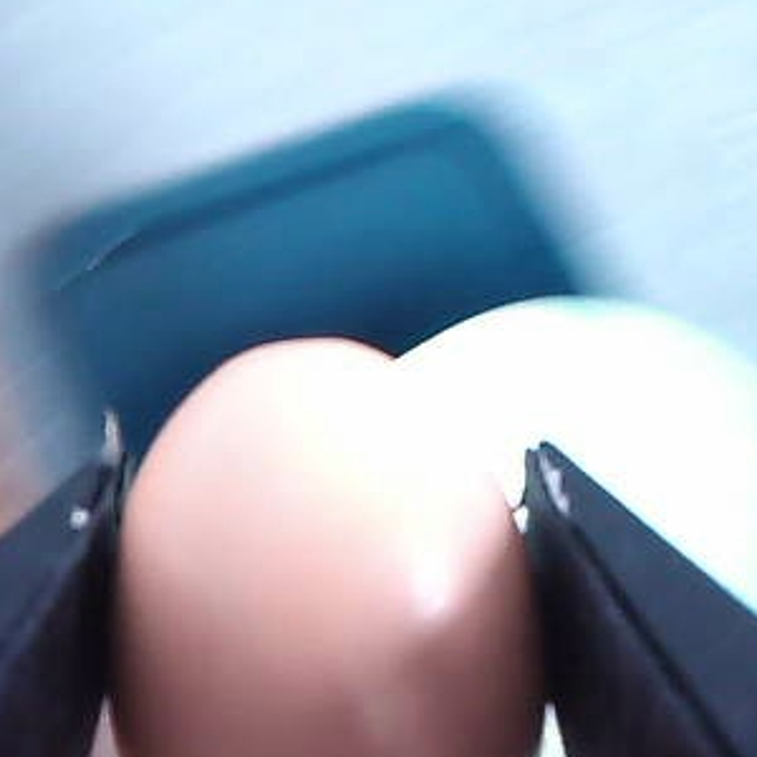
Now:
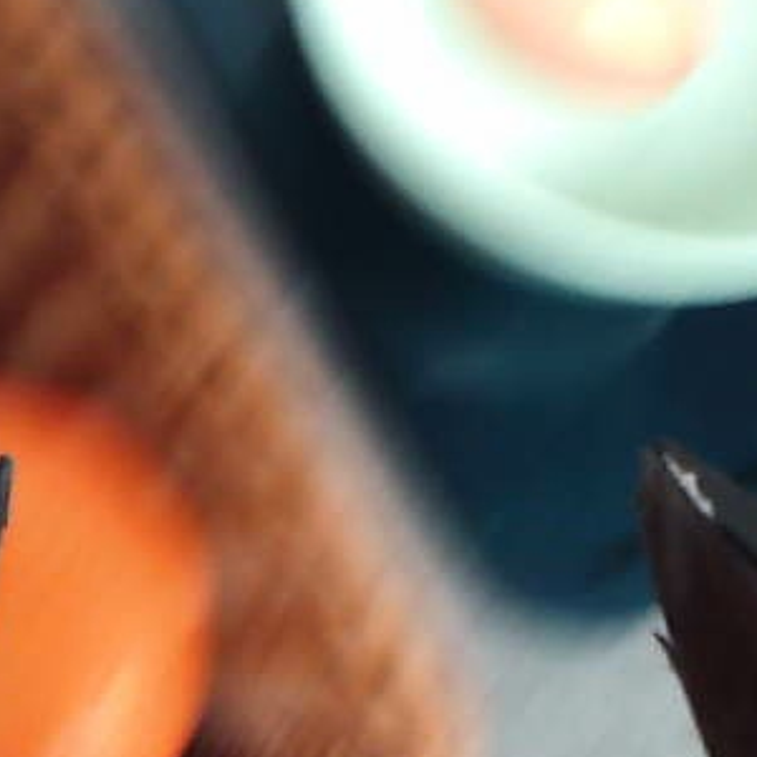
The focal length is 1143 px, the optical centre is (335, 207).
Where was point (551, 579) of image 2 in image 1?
out of view
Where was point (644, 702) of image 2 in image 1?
out of view
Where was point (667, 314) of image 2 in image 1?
out of view
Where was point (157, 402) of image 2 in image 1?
out of view
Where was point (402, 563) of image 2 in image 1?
out of view
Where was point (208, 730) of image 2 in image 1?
out of view
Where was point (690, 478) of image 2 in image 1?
on the gripper
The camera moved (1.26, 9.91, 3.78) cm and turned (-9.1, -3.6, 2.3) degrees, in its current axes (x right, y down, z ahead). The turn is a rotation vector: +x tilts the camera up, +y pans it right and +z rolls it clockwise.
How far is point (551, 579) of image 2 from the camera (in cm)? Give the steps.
Match in image 1: out of view, so can't triangulate
Estimated depth ≈ 24.3 cm
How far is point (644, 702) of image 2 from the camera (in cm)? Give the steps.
Match in image 1: out of view, so can't triangulate
Estimated depth ≈ 23.9 cm
